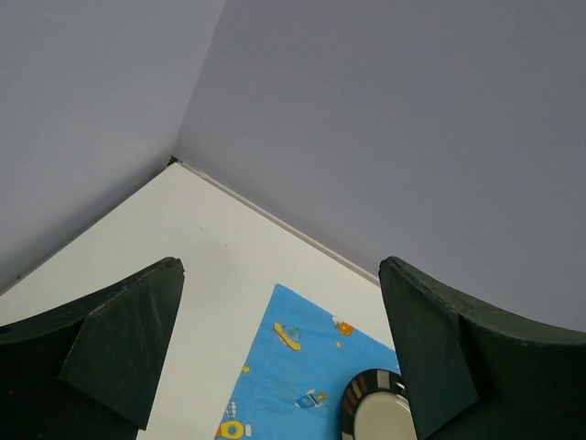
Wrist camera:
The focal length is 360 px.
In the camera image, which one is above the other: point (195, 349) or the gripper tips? the gripper tips
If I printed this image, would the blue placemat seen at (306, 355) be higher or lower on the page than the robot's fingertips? lower
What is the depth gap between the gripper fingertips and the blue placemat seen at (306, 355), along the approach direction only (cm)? 11.1
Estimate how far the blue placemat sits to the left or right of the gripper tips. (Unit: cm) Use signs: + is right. 2.3
